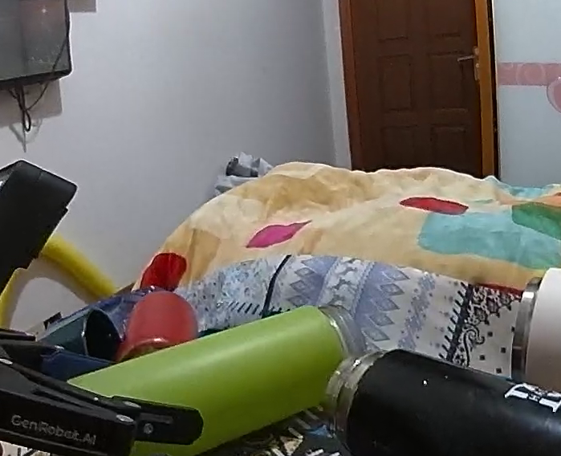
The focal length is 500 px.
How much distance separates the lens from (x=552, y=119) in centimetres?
180.8

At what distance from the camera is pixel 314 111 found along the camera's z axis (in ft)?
9.115

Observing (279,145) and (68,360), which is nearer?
(68,360)

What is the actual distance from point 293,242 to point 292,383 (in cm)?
38.7

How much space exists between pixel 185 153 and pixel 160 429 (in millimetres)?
1743

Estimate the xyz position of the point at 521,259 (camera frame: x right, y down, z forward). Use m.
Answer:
(0.270, 0.030, 0.514)

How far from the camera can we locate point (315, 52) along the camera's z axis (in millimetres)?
2753

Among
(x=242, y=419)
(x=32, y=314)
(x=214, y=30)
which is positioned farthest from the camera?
(x=214, y=30)

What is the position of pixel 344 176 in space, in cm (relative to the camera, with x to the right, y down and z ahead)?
(12.0, -10.0, 94.7)

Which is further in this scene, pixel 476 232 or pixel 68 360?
pixel 476 232

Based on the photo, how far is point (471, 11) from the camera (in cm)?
237.5

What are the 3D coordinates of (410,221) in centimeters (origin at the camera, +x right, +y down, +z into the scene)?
(16.7, -1.0, 62.9)

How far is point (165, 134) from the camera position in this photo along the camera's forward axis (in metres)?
1.792

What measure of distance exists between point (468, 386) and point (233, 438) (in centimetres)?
14.4

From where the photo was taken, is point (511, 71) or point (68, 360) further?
point (511, 71)

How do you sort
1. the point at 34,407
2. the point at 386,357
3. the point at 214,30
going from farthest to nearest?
the point at 214,30
the point at 386,357
the point at 34,407

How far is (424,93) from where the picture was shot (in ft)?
8.654

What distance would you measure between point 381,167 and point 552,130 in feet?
3.910

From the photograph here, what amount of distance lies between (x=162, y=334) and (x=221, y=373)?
0.069m

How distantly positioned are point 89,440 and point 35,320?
133.9cm

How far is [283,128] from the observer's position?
248.8cm

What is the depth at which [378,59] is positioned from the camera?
8.979 feet

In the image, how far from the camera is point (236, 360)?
26.8 centimetres
